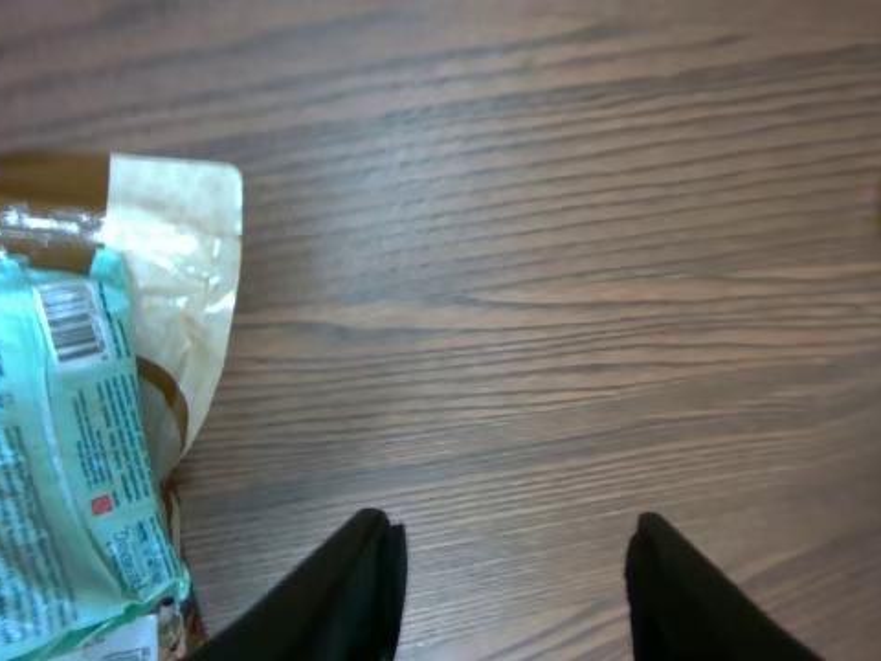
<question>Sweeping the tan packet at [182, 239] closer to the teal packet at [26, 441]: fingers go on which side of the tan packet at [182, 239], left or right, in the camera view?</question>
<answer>Right.</answer>
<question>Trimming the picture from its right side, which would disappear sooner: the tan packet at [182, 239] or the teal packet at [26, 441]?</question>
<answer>The tan packet.</answer>
